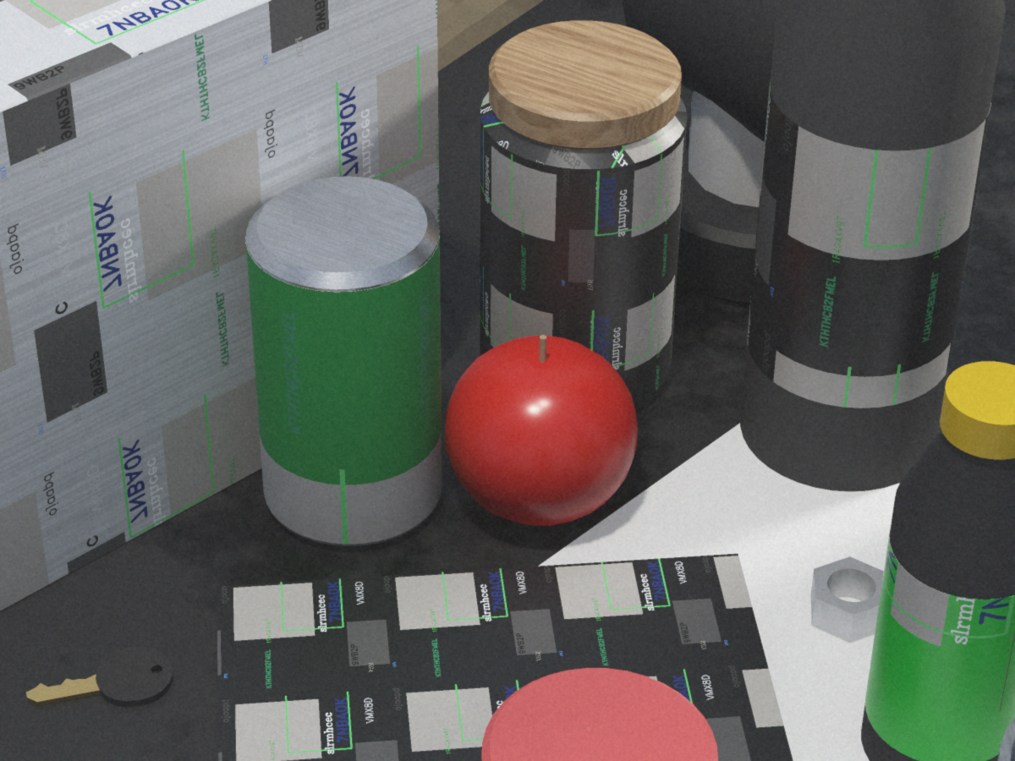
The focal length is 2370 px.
1. In three-dimensional space, how far apart are the nut at (842, 611) and the can at (347, 358)? In centimeters, please.
19.0
2. How far does the camera sit from the key at (116, 680)? In centimeters, please.
80.1
3. Need depth of the spot at (492, 719) from the camera. In centimeters, please.
61.8
4. the depth at the nut at (842, 611)? In centimeters, please.
81.4
5. How far is the can at (347, 358) from where the picture was taken? In centimeters, please.
80.1
6. I'd like to know the distance between the jar at (584, 194) and the spot at (622, 606). In centimeters, please.
14.9
7. How far away does the jar at (584, 194) sit from the point where this was shot? In centimeters, please.
84.7
8. Is the spot at (248, 175) more than 50 cm from where the picture was taken? (Y/N)
Y
